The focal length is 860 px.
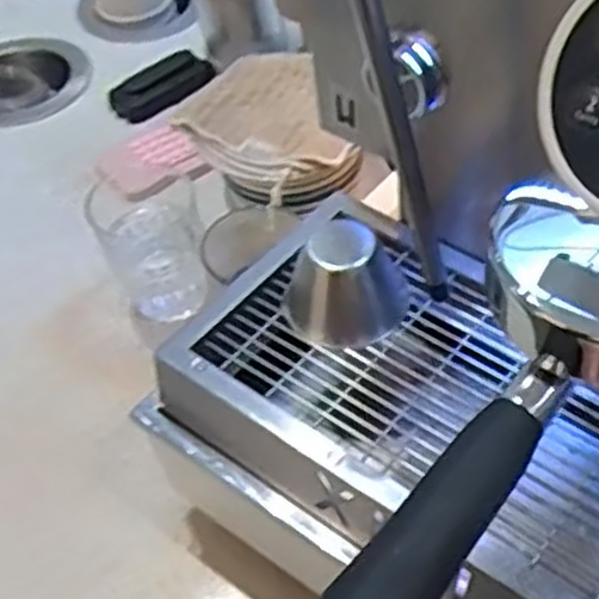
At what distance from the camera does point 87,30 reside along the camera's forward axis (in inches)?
40.76

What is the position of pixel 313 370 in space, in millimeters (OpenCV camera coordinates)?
(8, 41, 492)

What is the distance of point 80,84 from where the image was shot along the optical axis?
958 mm

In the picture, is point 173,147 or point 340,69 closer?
point 340,69

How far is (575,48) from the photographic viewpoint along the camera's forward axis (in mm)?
261

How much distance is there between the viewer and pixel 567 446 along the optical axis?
0.428 metres

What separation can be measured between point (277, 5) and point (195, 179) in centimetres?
20.2

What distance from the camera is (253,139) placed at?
2.319ft

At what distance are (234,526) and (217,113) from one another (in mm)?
330

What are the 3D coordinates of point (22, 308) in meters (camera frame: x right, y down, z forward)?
(-0.236, 0.010, 0.770)

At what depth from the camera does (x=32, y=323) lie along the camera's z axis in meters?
0.751

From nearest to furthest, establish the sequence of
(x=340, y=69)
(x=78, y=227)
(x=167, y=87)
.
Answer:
(x=340, y=69) < (x=78, y=227) < (x=167, y=87)

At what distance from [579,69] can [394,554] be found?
0.165 m

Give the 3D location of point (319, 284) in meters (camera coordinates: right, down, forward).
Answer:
(0.012, -0.008, 0.500)

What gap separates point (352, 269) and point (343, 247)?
0.076ft

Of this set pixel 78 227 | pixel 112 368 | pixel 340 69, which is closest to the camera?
pixel 340 69

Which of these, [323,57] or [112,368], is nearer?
[323,57]

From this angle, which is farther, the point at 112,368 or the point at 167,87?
the point at 167,87

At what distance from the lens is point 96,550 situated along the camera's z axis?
1.986 ft

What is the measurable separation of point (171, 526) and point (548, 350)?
385 millimetres

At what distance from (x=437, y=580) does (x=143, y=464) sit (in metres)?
0.398

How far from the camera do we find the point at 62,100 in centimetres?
95.5

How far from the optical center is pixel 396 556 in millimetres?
278
